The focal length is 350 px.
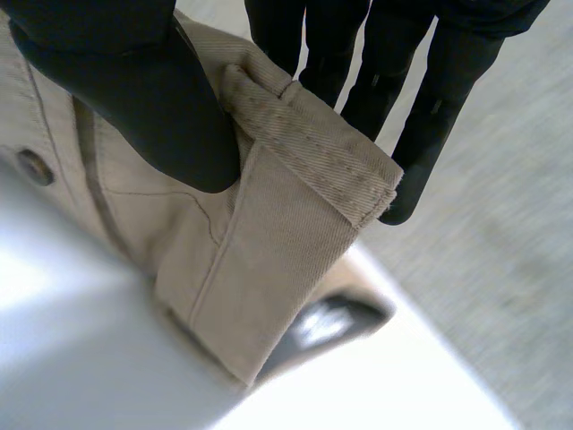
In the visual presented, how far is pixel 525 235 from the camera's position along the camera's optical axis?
470 millimetres

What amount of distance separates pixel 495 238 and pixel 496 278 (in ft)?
0.18

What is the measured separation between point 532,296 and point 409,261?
0.16 metres

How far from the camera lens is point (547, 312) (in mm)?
462

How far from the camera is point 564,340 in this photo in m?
0.46

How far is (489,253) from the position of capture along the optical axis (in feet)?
1.60

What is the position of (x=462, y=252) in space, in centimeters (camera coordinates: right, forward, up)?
(25.7, 50.4, -5.8)

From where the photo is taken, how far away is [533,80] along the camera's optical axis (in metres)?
0.46

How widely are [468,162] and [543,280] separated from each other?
18.4cm

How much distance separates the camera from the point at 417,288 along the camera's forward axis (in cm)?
53.1

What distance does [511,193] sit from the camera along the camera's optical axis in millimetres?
474

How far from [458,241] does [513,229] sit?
0.228ft

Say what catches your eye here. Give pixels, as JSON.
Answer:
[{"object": "trousers", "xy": [260, 252]}, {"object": "dark button", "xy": [36, 167]}]

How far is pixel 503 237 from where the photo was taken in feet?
1.58

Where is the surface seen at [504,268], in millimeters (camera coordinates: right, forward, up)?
(304, 482, -77)
